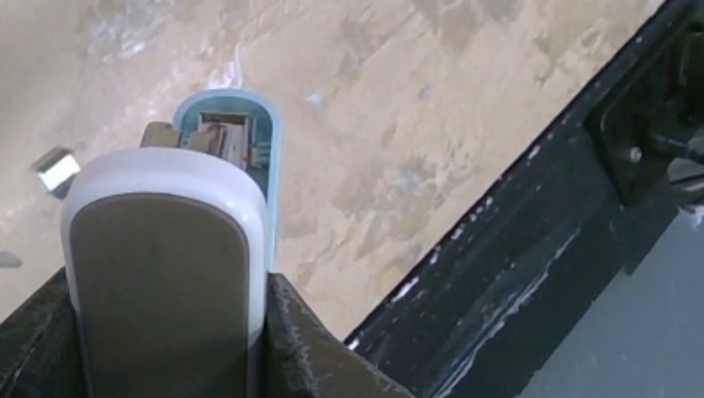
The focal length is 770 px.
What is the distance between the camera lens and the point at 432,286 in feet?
1.330

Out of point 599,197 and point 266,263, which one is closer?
point 266,263

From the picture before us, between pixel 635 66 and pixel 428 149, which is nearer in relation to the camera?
pixel 428 149

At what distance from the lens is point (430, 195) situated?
399 mm

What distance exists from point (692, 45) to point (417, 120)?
8.45 inches

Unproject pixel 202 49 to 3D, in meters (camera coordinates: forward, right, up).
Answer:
(0.298, -0.060, 0.060)

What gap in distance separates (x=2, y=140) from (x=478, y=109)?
0.248 meters

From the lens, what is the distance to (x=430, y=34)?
0.382 meters

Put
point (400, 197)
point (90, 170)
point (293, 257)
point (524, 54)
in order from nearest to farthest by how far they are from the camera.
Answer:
point (90, 170) → point (293, 257) → point (400, 197) → point (524, 54)

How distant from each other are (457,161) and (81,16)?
21.4cm

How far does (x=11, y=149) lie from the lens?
9.97 inches

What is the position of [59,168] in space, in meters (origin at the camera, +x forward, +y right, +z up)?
(0.265, -0.106, 0.011)

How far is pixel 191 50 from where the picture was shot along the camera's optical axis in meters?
0.295

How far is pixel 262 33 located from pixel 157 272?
8.89 inches

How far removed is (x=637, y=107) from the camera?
486 millimetres

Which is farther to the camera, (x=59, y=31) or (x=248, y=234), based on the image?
(x=59, y=31)

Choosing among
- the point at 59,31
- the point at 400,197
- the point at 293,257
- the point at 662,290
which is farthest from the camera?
the point at 662,290

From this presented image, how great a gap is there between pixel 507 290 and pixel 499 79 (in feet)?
0.377

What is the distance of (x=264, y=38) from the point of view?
31.7cm

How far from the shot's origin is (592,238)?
0.485m

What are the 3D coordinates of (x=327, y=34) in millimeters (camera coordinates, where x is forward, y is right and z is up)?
(339, -12, 73)

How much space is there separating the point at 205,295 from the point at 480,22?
325mm

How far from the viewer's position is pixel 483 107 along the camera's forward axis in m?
0.415
